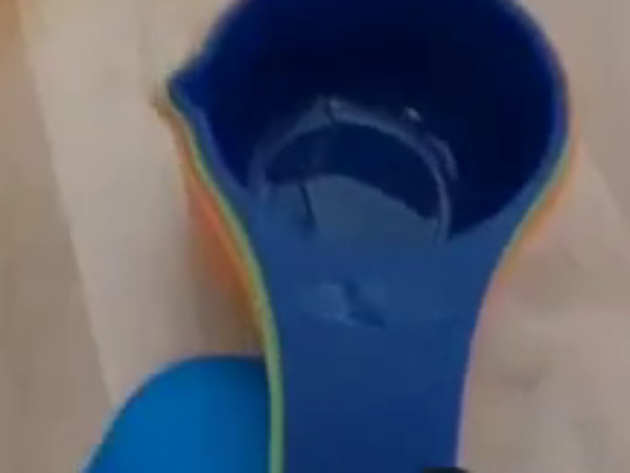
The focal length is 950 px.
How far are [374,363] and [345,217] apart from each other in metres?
0.07

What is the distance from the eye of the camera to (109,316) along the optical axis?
0.784 feet

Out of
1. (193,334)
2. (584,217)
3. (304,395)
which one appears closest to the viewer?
(304,395)

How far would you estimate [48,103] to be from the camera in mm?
268

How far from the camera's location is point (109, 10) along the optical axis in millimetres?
286

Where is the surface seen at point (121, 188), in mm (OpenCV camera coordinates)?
(-53, -13, 257)

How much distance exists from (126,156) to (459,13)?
0.09 m

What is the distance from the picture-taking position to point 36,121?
26.5cm

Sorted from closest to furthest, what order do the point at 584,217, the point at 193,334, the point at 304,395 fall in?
the point at 304,395 → the point at 193,334 → the point at 584,217

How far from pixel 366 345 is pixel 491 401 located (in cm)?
7.3

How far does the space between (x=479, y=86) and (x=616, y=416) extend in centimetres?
8.5

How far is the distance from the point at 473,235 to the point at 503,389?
6.8cm

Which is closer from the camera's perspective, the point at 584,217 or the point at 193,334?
the point at 193,334

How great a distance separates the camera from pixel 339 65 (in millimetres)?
236

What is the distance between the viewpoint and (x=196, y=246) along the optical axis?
0.825 feet

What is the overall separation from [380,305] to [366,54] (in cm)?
7.8

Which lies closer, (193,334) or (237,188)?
(237,188)

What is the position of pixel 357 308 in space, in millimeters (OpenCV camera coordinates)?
(7, 13, 180)

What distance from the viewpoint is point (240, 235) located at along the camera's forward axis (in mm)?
185

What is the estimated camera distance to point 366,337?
0.585 feet

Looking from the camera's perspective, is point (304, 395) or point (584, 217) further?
point (584, 217)

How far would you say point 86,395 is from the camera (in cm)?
22.8

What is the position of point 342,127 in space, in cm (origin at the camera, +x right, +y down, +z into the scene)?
(0.5, -2.6, 24.3)
